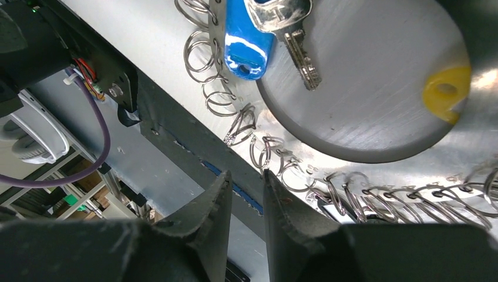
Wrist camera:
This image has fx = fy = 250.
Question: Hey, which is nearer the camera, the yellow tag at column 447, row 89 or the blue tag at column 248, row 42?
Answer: the yellow tag

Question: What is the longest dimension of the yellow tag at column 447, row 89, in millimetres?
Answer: 18 mm

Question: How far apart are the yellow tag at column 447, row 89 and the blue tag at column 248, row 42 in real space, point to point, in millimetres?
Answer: 75 mm

